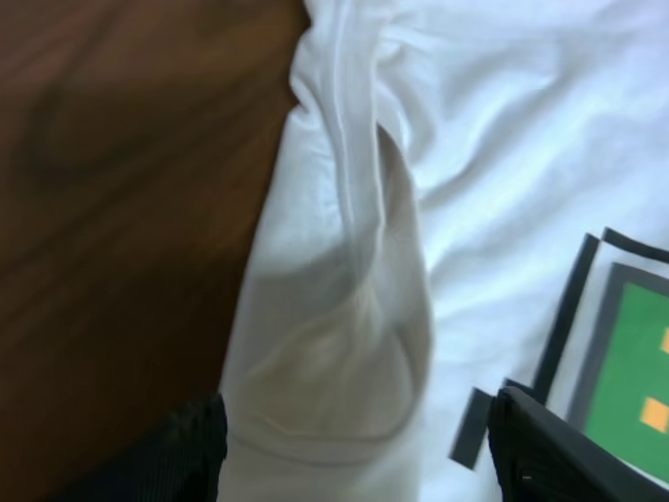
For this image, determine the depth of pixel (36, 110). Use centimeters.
20.2 cm or so.

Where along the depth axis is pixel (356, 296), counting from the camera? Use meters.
Maybe 0.170 m.

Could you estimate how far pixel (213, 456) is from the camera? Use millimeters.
90 mm, roughly.

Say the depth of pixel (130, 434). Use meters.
Roughly 0.159 m from the viewpoint.

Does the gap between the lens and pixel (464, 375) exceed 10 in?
no

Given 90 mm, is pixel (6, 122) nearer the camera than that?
no

